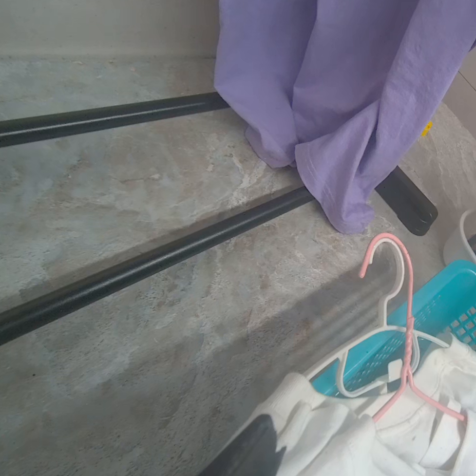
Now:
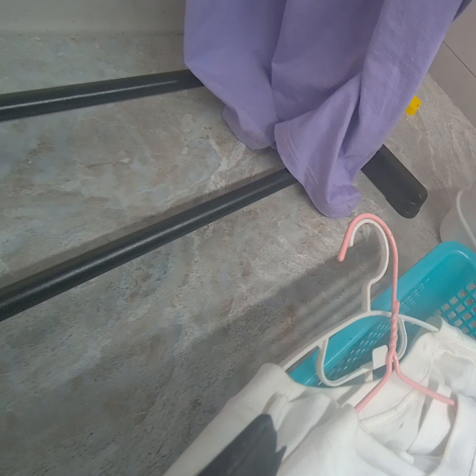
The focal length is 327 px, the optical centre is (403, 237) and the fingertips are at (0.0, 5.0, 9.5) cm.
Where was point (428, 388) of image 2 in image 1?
[439, 402]
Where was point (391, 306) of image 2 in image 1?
[406, 321]
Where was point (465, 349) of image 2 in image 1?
[474, 366]
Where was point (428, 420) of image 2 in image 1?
[439, 433]
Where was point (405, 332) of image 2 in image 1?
[418, 347]
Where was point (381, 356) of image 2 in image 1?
[396, 370]
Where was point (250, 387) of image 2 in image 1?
[277, 394]
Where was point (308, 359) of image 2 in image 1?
[329, 370]
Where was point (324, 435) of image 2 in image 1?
[345, 443]
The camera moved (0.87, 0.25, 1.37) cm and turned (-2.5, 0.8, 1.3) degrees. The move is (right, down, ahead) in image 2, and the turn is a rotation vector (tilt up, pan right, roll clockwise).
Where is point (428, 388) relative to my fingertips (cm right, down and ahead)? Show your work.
Same point in image 1: (439, 402)
Lens distortion: small
Corrected for the turn = (439, 402) rotated by (2.5, -0.8, -1.3) degrees = (437, 383)
Disparity in x = 437 - 428 = 9 px, too small to triangulate
Depth by eye ≈ 26.8 cm
Right of the camera ≈ 2.1 cm
Down from the camera ≈ 11.5 cm
From the fingertips = (right, down, depth) - fingertips = (2.1, 11.5, 26.8) - (0.0, 5.0, 9.5) = (2.1, 6.5, 17.3) cm
Between the fingers? no
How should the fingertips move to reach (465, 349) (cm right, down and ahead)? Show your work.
Same point in image 1: (474, 366)
Lens distortion: small
Corrected for the turn = (474, 366) rotated by (2.5, -0.8, -1.3) degrees = (471, 348)
Disparity in x = 471 - 465 = 6 px, too small to triangulate
Depth by eye ≈ 31.9 cm
Right of the camera ≈ 6.1 cm
Down from the camera ≈ 10.2 cm
From the fingertips = (right, down, depth) - fingertips = (6.1, 10.2, 31.9) - (0.0, 5.0, 9.5) = (6.1, 5.2, 22.4) cm
Between the fingers? no
